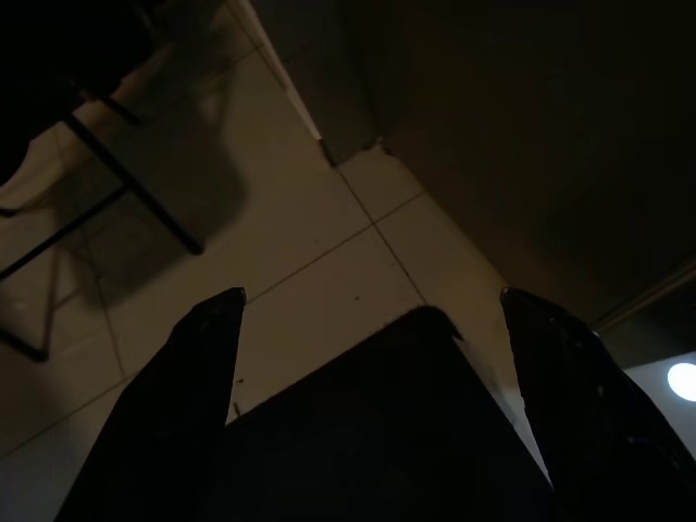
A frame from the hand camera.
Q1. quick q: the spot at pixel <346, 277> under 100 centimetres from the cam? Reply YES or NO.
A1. YES

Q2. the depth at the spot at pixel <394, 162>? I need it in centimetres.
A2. 88.3

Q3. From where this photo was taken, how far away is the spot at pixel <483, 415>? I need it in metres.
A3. 0.672

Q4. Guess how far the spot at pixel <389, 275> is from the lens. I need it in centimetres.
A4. 81.6

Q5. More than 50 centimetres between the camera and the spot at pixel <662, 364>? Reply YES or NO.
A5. YES

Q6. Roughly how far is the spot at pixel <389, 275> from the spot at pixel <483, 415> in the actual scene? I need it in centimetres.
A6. 28.4

